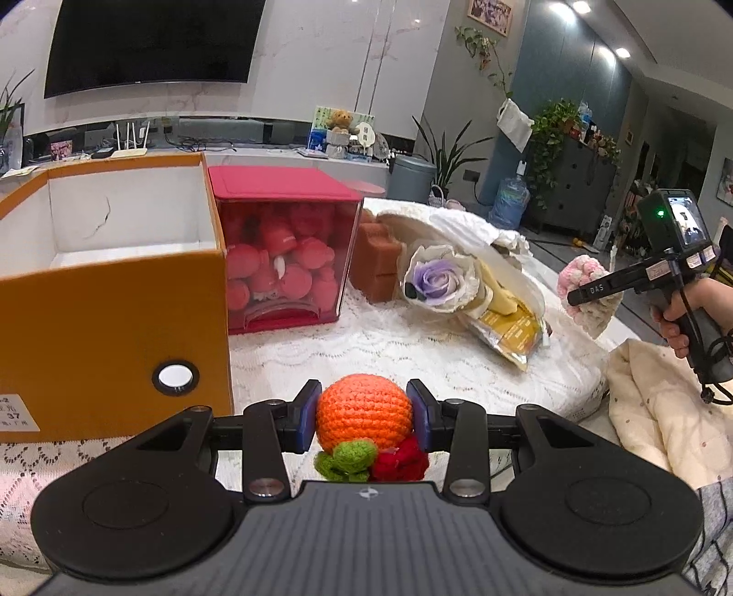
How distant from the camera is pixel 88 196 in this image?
0.292m

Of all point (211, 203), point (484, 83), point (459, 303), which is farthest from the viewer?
point (484, 83)

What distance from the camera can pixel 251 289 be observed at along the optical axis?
0.883 ft

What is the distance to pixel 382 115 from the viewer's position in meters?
1.963

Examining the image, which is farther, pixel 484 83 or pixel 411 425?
pixel 484 83

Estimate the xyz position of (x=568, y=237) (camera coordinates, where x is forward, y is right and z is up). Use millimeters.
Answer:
(3118, 2119, 734)

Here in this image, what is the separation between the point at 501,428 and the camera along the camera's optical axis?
0.299 ft

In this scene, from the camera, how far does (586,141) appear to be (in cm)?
260.6

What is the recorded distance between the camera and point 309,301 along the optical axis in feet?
0.986

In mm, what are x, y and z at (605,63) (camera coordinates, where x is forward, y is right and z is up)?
(2315, 2602, 2668)

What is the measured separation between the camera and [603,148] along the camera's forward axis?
8.819ft

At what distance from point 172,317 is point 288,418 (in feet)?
0.277

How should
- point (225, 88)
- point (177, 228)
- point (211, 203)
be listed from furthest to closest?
point (225, 88), point (177, 228), point (211, 203)

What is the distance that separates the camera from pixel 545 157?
246.8 cm

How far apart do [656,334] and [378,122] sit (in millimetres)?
2284

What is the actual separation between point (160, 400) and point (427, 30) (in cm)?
246.8

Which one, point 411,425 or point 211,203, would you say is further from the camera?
point 211,203

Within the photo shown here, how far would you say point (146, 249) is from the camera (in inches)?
13.80

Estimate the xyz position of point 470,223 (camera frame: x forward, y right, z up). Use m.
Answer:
(0.425, 0.134, 0.109)

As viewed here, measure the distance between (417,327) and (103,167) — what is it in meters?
0.405

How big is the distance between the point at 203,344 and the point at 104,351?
55 mm

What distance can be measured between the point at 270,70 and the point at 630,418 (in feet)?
6.777

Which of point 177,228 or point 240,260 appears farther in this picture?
point 177,228
